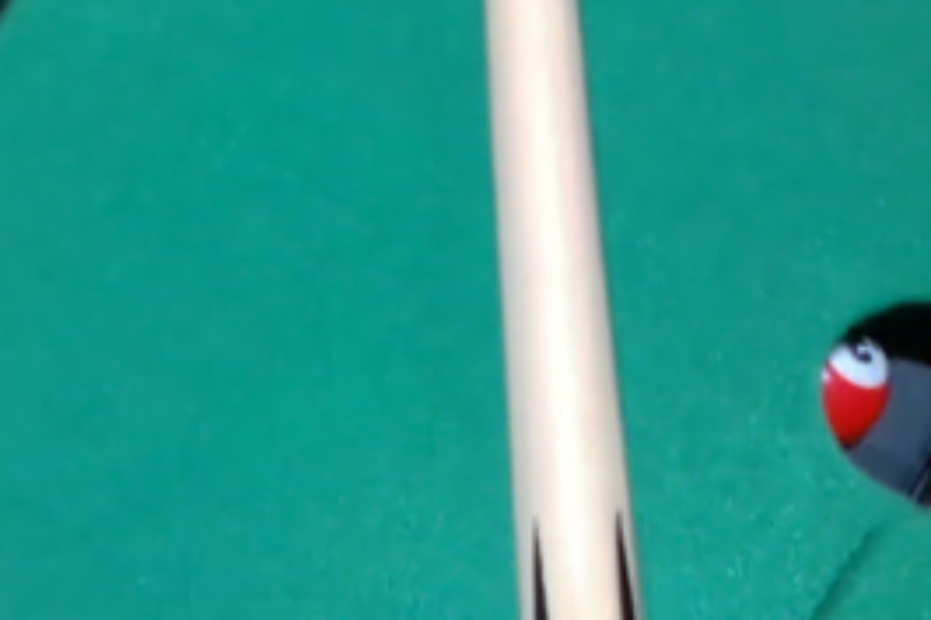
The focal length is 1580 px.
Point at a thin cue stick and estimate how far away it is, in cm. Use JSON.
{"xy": [565, 418], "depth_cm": 17.8}
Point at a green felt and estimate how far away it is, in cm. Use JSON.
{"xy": [92, 471], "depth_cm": 27.0}
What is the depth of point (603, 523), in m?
0.176
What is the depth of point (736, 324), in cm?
27.4
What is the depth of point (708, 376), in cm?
27.2
